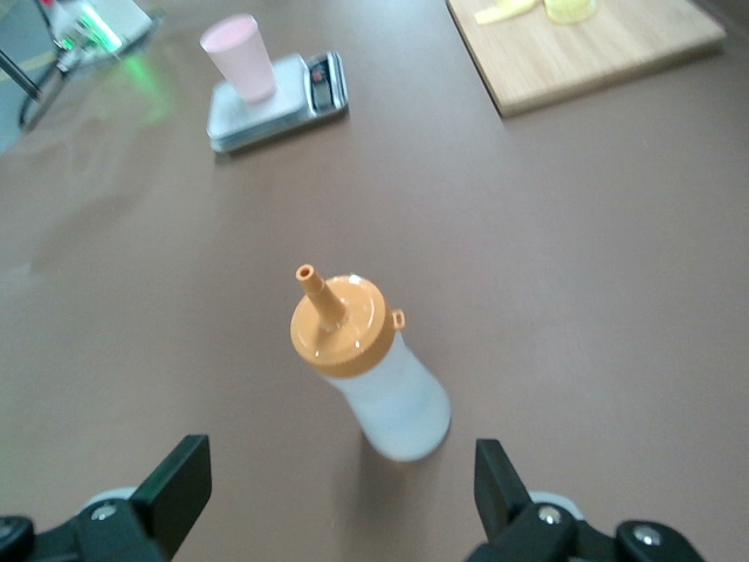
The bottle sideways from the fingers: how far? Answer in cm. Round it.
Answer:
1 cm right.
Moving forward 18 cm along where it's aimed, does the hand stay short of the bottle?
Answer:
No.
